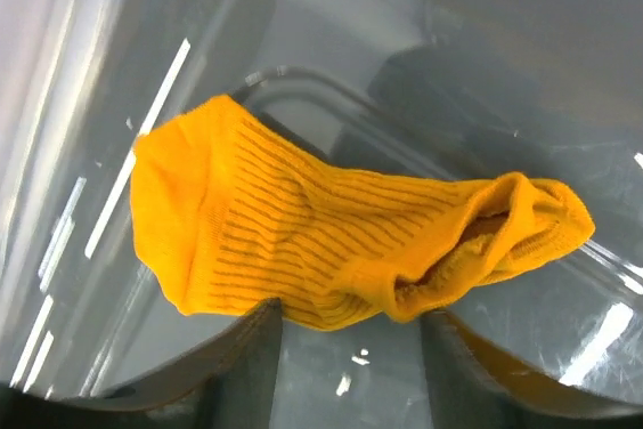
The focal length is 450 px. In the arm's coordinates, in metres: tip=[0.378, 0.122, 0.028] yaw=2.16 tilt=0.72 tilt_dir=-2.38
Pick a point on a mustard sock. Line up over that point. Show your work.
Mustard sock: pixel (318, 245)
Where the gripper would land: (349, 309)
Offset right in the picture ≈ -0.008 m
Offset up in the picture ≈ 0.022 m
Picture right, in the arm's axes = (cos(yaw), sin(yaw)) = (cos(2.16), sin(2.16)) = (-0.556, 0.831)
Picture up, in the arm's axes = (-sin(yaw), cos(yaw)) = (-0.831, -0.556)
Move = offset right × picture right + offset up × picture up = -0.008 × (-0.556, 0.831) + 0.022 × (-0.831, -0.556) = (-0.014, -0.019) m
Target = tip + move = (0.378, 0.122) + (-0.014, -0.019) = (0.364, 0.103) m
Distance to move = √((-0.014)² + (-0.019)²) = 0.024 m
Lined up already (within 0.02 m)? 0.024 ≥ 0.02, so no
